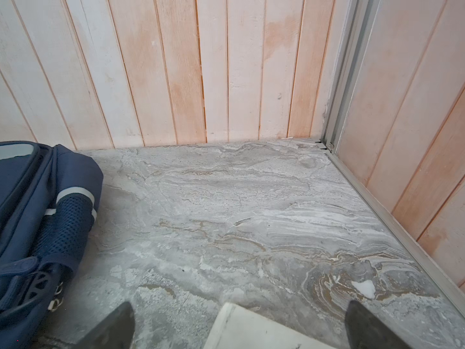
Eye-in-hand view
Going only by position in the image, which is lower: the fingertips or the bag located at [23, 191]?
the fingertips
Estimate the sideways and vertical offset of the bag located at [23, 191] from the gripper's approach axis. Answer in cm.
left 24.0 cm / down 2.4 cm
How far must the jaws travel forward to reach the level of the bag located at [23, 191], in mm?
157 mm
